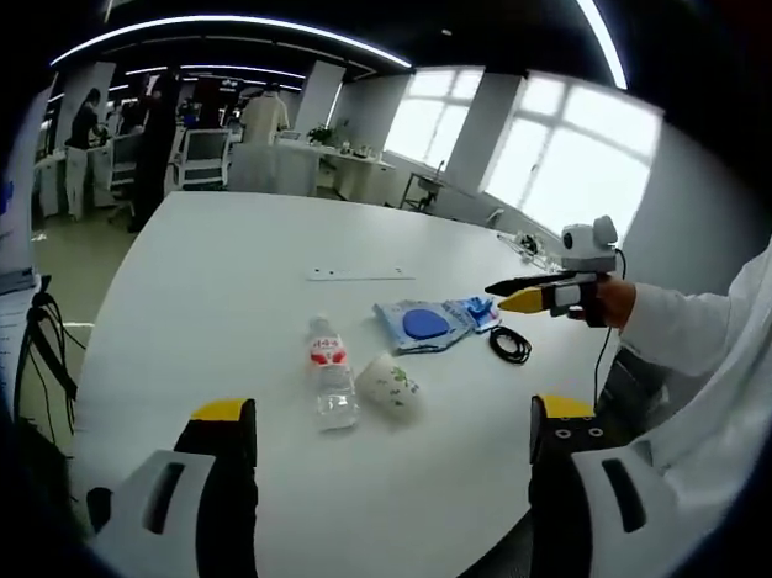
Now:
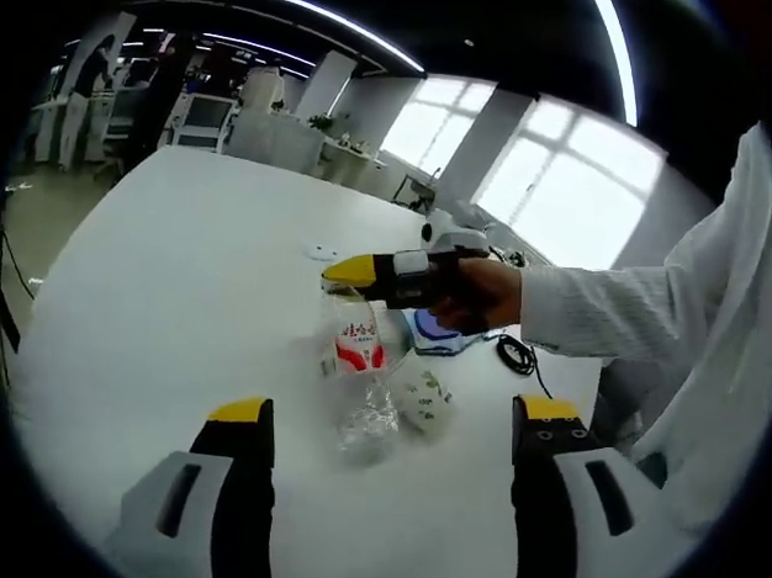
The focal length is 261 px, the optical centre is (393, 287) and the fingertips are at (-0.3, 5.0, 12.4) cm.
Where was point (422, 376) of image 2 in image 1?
[391, 372]
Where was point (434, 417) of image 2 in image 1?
[403, 405]
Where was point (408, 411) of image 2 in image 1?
[382, 400]
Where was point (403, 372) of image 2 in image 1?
[375, 369]
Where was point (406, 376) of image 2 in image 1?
[376, 372]
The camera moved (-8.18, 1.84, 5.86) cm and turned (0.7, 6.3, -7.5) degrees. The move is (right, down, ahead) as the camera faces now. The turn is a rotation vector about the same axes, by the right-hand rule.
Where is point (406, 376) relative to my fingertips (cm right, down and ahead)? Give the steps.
Match in image 1: (376, 372)
Lens distortion: small
With the camera's turn undone = (376, 372) rotated by (-0.7, -6.3, 7.5) degrees = (335, 372)
Disparity in x = 335 - 406 = -71 px
Pixels from centre = 335 - 393 = -58 px
Depth = (focal length * move right - pixels from centre * move ahead) / disparity = (261 * (-8.18) - (-58) * 5.86) / (-71) = (-2134.98 - (-339.88)) / (-71) = -1795.1 / (-71) = 25.3 cm
Right of the camera ~ 1.3 cm
Down from the camera ~ 8.9 cm
From the fingertips = (right, down, depth) - fingertips = (1.3, 8.9, 25.3) - (-0.3, 5.0, 12.4) = (1.6, 3.9, 12.9) cm
If I closed now, would that point be between the fingertips? no
